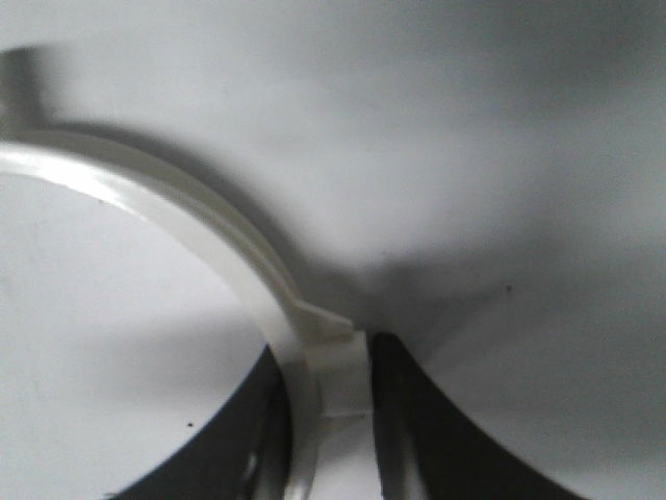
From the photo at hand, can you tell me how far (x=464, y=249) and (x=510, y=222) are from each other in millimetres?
12

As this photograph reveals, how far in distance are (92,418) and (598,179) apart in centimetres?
13.8

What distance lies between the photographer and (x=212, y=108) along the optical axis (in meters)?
0.112

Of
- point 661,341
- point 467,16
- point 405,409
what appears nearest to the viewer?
point 405,409

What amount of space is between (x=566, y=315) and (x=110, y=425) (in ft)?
0.393

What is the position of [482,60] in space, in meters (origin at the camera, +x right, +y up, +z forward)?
(0.032, 0.037, 0.109)

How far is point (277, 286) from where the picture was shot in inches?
4.24

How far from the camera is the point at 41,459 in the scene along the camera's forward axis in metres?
0.140

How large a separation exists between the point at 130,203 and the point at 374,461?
0.215 ft

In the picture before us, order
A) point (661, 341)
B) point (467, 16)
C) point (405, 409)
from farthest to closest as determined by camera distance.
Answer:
point (661, 341)
point (467, 16)
point (405, 409)

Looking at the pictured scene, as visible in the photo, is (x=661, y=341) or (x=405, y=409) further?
(x=661, y=341)

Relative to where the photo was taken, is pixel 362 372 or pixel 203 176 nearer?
pixel 362 372

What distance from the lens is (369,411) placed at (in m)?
0.082

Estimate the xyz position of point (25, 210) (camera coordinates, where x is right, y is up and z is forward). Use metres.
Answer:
(-0.071, 0.006, 0.120)

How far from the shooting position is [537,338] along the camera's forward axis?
0.127 meters

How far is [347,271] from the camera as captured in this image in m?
0.123

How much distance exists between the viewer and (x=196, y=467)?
6.8 centimetres

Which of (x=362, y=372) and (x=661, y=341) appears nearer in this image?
(x=362, y=372)

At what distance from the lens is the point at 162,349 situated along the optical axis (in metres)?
0.130

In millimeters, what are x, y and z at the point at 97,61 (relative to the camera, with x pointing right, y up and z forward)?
(-49, 37, 110)

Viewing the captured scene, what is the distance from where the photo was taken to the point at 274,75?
0.361 feet

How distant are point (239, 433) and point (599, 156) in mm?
95

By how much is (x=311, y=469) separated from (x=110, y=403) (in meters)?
0.076
